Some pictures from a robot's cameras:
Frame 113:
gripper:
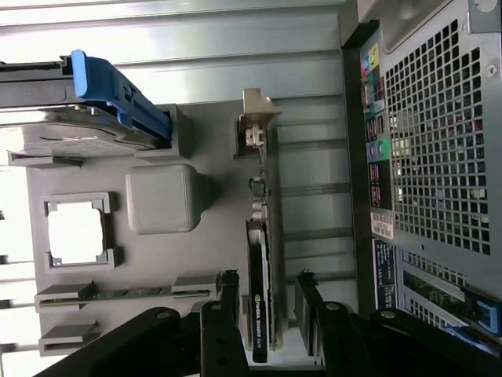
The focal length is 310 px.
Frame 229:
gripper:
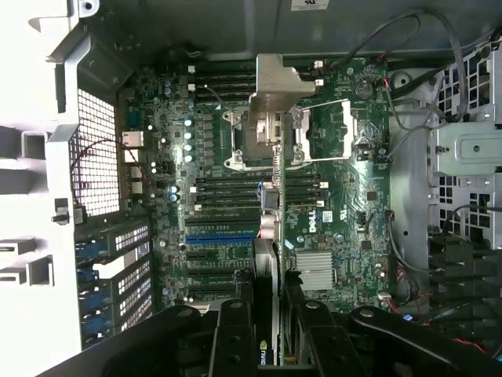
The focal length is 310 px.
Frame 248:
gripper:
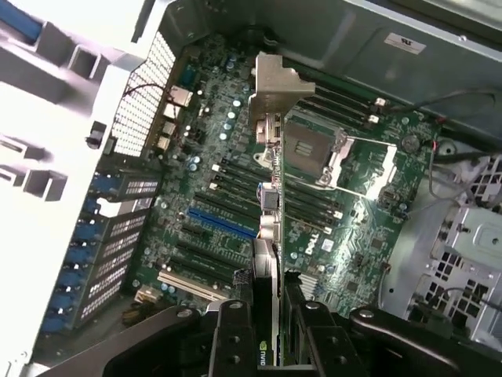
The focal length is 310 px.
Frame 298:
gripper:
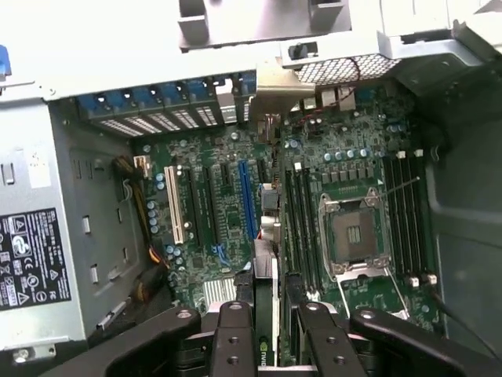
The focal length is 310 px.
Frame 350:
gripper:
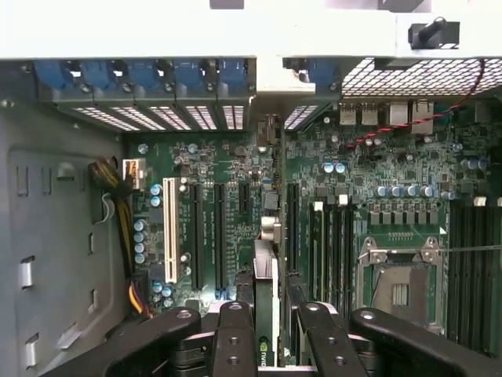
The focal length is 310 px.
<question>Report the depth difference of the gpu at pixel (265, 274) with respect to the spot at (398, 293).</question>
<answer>approx. -132 millimetres</answer>
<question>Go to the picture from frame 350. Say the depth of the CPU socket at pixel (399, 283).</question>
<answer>approx. 268 millimetres</answer>
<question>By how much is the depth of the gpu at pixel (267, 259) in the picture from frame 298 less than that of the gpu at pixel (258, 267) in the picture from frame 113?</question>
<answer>50 millimetres</answer>
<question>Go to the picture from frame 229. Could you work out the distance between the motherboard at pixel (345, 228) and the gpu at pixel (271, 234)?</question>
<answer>approx. 235 millimetres</answer>
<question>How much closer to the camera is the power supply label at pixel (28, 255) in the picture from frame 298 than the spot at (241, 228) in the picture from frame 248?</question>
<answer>153 millimetres</answer>
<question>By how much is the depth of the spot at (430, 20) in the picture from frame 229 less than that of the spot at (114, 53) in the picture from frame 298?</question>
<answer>81 millimetres</answer>
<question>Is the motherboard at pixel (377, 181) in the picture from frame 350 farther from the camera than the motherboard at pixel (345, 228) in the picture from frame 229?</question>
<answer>no</answer>
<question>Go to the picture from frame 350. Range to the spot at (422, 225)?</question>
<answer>approx. 268 millimetres</answer>
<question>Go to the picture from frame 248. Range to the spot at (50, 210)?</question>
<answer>approx. 383 millimetres</answer>
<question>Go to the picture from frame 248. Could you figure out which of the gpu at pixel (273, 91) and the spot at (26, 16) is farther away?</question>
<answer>the spot at (26, 16)</answer>
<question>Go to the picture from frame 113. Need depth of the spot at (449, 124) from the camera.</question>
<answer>approx. 155 millimetres</answer>
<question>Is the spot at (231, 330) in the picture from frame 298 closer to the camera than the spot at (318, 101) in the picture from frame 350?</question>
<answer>yes</answer>
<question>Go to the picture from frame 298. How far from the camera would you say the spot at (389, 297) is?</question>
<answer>approx. 356 millimetres</answer>
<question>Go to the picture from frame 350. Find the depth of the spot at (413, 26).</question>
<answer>approx. 112 millimetres</answer>
